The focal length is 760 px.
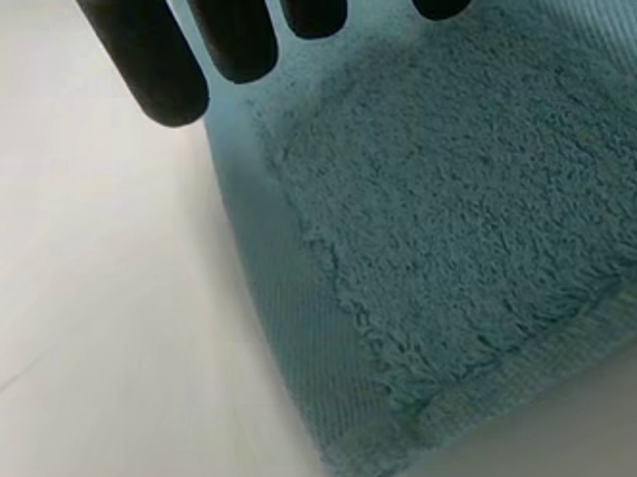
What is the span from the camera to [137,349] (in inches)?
7.36

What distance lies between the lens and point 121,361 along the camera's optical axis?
0.617 feet

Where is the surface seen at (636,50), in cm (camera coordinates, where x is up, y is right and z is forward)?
(3.7, 6.2, 13.9)

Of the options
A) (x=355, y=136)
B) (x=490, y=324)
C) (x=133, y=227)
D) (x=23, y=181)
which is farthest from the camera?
(x=23, y=181)

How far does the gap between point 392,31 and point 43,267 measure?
0.420 ft

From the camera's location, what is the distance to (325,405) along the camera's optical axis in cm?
13.8

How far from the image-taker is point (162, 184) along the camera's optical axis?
22.6cm

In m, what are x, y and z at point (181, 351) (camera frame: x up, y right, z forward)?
(-0.025, -0.030, 0.176)

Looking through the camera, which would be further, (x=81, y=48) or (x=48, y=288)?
(x=81, y=48)

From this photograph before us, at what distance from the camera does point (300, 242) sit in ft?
0.549

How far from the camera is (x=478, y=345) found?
0.125 meters

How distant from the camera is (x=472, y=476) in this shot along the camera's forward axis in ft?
0.379

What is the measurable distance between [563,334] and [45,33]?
0.341 meters

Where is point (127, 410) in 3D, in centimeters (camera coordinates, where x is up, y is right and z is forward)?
(-3.8, -4.2, 17.6)

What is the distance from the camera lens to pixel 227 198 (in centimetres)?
19.5

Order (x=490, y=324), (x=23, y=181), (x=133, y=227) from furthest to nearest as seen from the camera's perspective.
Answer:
(x=23, y=181), (x=133, y=227), (x=490, y=324)

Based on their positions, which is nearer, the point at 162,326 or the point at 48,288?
the point at 162,326

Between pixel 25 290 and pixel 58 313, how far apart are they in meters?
0.026

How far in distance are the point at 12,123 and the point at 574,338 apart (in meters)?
0.285

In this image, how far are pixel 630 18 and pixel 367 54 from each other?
0.069 metres

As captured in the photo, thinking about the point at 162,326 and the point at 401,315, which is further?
the point at 162,326

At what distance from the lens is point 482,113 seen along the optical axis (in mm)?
156

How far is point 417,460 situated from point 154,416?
6.9 centimetres
